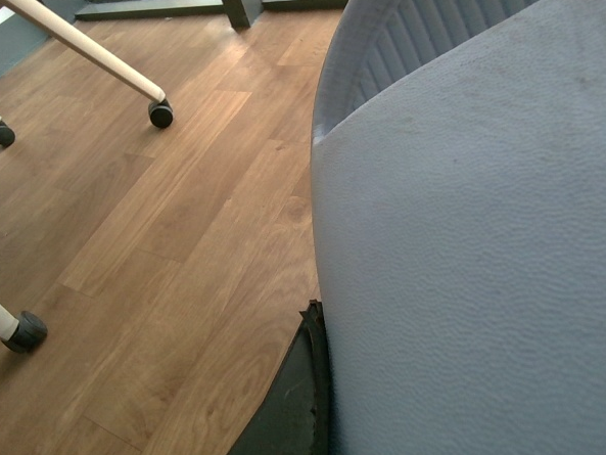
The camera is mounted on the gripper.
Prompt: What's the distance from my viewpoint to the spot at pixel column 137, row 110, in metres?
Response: roughly 1.014 metres

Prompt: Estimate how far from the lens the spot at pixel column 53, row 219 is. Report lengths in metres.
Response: roughly 0.844 metres

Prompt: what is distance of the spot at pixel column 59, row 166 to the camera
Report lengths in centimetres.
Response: roughly 95.3 centimetres

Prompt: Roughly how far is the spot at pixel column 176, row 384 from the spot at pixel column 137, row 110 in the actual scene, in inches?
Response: roughly 28.6 inches

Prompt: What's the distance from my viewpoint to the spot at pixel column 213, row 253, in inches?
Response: roughly 27.2 inches

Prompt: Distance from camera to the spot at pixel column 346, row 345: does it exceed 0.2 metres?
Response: no

